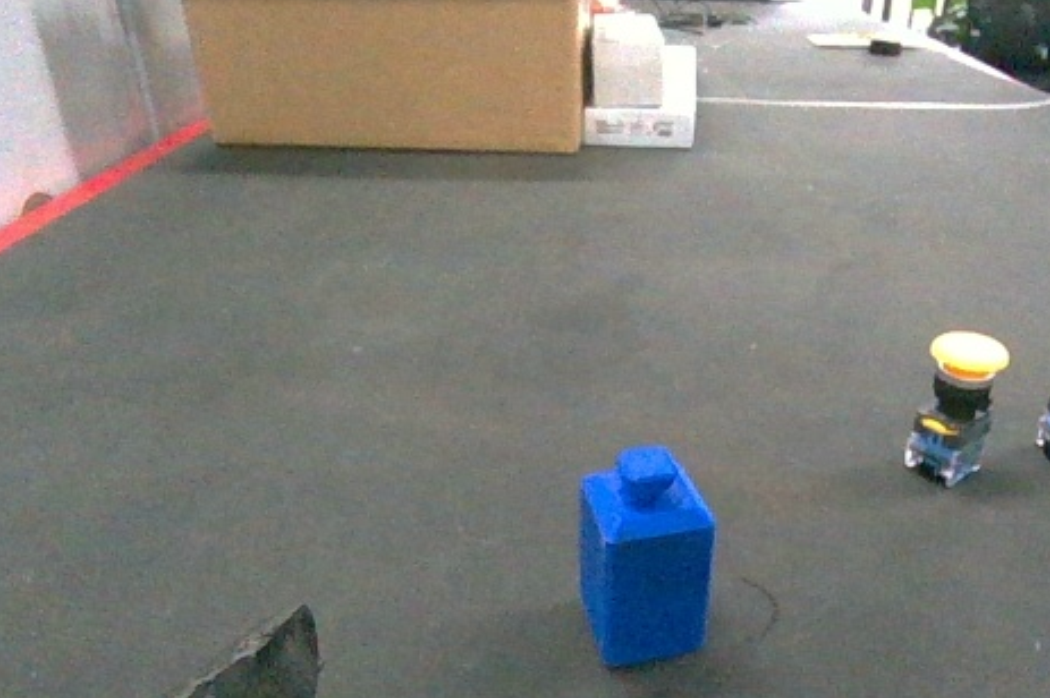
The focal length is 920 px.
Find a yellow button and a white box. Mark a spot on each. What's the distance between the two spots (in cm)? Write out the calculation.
Yellow button: at (964, 354), depth ≈ 47.1 cm
White box: at (627, 41), depth ≈ 110.1 cm
Gap across the image ≈ 47.3 cm
Depth gap = 110.1 − 47.1 = 63.0 cm
Distance = √(gap across the image² + depth gap²) = √(47.3² + 63.0²) = 78.8 cm
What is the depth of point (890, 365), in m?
0.639
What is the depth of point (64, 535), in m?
0.465
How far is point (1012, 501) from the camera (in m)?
0.494
